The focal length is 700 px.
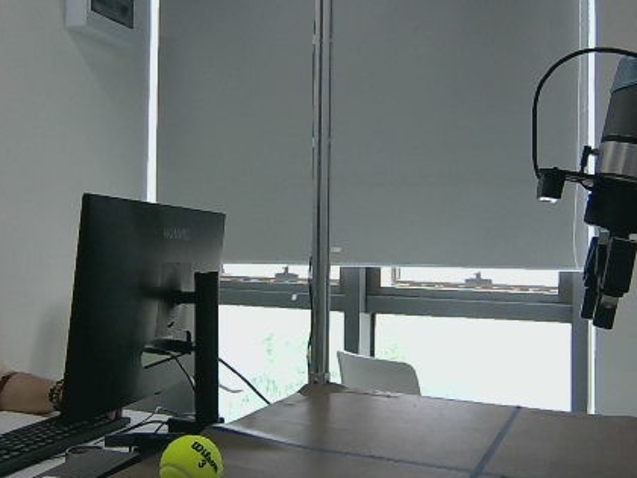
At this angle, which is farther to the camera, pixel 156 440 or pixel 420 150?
pixel 420 150

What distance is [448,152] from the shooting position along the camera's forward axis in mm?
2525

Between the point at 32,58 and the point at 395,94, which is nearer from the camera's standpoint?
the point at 32,58

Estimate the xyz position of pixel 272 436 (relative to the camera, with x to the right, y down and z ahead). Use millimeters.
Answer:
(-67, 286, 1033)

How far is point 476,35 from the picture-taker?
2.487 meters

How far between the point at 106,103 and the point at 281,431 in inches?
76.43

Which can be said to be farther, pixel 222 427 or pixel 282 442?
pixel 222 427

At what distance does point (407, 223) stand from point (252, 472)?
5.872ft

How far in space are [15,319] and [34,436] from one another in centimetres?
105.7

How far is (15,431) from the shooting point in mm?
1338

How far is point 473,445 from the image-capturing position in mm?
1009

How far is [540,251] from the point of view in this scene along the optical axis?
2.415 metres

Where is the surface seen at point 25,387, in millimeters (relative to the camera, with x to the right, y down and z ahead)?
(-636, 322, 1543)

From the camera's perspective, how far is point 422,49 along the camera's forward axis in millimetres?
2557

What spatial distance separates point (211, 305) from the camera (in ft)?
3.859

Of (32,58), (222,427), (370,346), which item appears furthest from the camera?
(370,346)

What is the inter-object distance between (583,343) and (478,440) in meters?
1.575

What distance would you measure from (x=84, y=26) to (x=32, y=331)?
3.501ft

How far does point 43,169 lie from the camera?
236.3cm

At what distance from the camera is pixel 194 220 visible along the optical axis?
1.294 m

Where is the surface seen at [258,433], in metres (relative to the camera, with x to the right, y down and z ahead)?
(-0.088, 0.286, 1.049)

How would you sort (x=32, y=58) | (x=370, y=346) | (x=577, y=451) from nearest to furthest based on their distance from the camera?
(x=577, y=451) → (x=32, y=58) → (x=370, y=346)

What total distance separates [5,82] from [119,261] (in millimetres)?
1460
